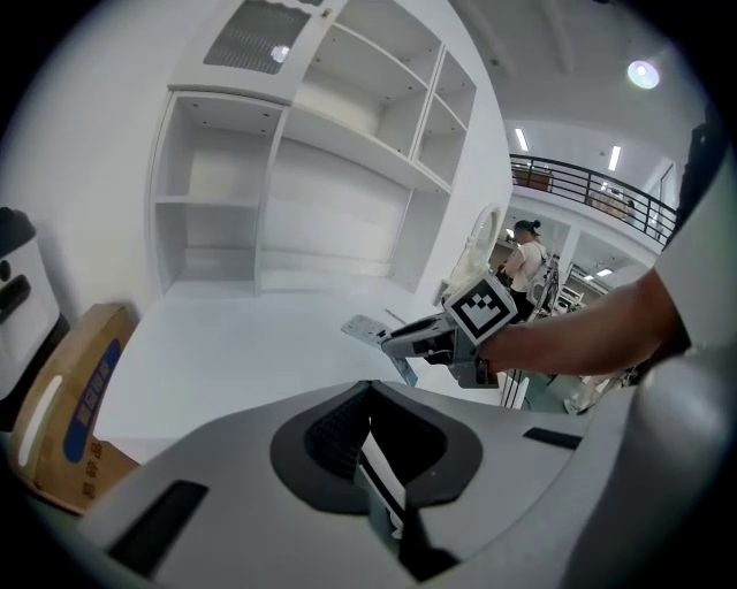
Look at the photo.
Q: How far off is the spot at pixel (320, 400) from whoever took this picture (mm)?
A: Along the camera's viewing axis, the spot at pixel (320, 400) is 79 mm out.
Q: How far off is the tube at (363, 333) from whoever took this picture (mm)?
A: Along the camera's viewing axis, the tube at (363, 333) is 444 mm out.
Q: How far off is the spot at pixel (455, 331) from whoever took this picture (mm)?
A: Along the camera's viewing axis, the spot at pixel (455, 331) is 203 mm out.
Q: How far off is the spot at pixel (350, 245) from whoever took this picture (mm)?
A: Along the camera's viewing axis, the spot at pixel (350, 245) is 812 mm out.
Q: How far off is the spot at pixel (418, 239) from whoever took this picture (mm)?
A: Along the camera's viewing axis, the spot at pixel (418, 239) is 834 mm out.
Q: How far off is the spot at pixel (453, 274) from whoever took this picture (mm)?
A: Along the camera's viewing axis, the spot at pixel (453, 274) is 1542 mm out.
